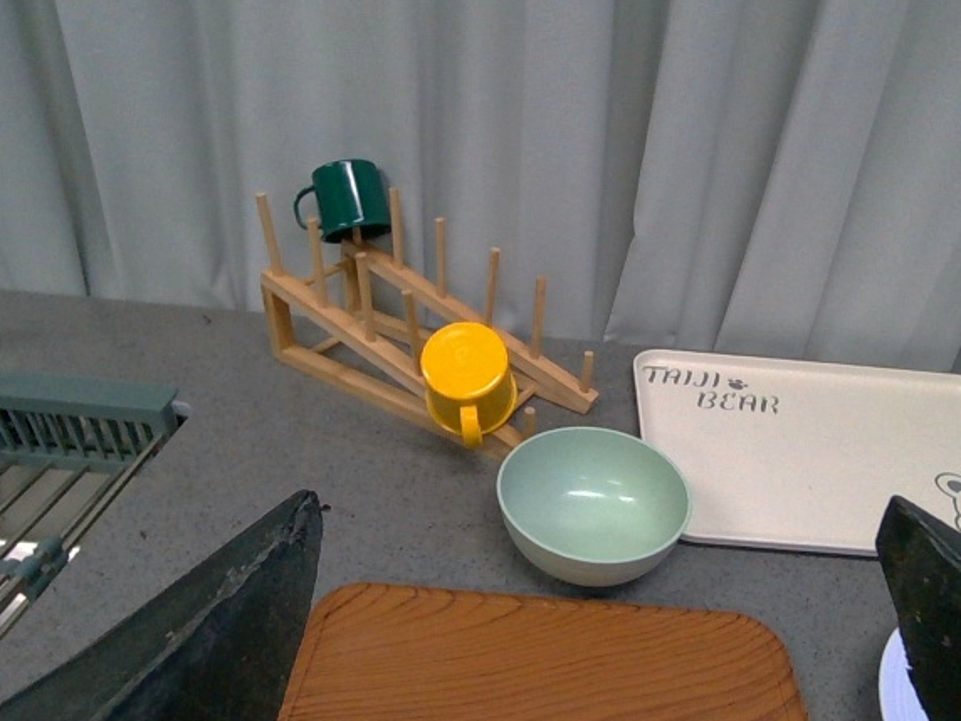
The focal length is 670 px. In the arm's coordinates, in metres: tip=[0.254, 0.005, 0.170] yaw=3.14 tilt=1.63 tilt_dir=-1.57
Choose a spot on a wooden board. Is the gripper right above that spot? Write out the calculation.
Wooden board: pixel (533, 688)
Going straight down, the gripper lands: below the image
Offset right in the image ≈ -0.001 m
Offset up in the image ≈ 0.187 m
Image right, in the arm's axes = (cos(yaw), sin(yaw)) = (cos(3.14), sin(3.14)) = (-1.000, 0.002)
Image up, in the arm's axes = (-sin(yaw), cos(yaw)) = (-0.002, -1.000)
Move = offset right × image right + offset up × image up = -0.001 × (-1.000, 0.002) + 0.187 × (-0.002, -1.000) = (0.001, -0.187) m
Target = tip + move = (0.254, 0.005) + (0.001, -0.187) = (0.255, -0.182) m
Distance to move = √(0.001² + (-0.187)²) = 0.187 m
Lined up (within 0.02 m)? 0.187 ≥ 0.02, so no
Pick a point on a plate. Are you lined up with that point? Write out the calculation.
Plate: pixel (894, 720)
Going straight down, the gripper lands: below the image
Offset right in the image ≈ 0.198 m
Offset up in the image ≈ 0.161 m
Image right, in the arm's axes = (cos(yaw), sin(yaw)) = (cos(3.14), sin(3.14)) = (-1.000, 0.002)
Image up, in the arm's axes = (-sin(yaw), cos(yaw)) = (-0.002, -1.000)
Move = offset right × image right + offset up × image up = 0.198 × (-1.000, 0.002) + 0.161 × (-0.002, -1.000) = (-0.198, -0.161) m
Target = tip + move = (0.254, 0.005) + (-0.198, -0.161) = (0.056, -0.156) m
Distance to move = √((-0.198)² + (-0.161)²) = 0.255 m
Lined up (within 0.02 m)? 0.255 ≥ 0.02, so no
